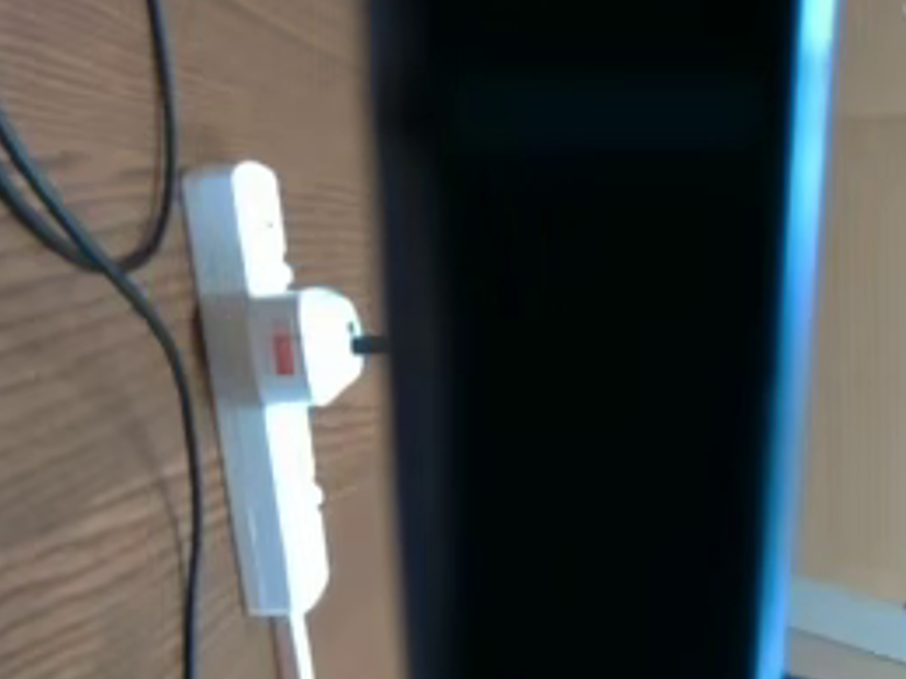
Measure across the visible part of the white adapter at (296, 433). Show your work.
Real size ~ 20.7 cm
Edges: (255, 161), (321, 597)
Size in the image = sqrt((321 - 255)**2 + (597 - 161)**2) = 441 px
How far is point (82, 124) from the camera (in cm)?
40.4
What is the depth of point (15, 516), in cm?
34.9
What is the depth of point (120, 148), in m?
0.43
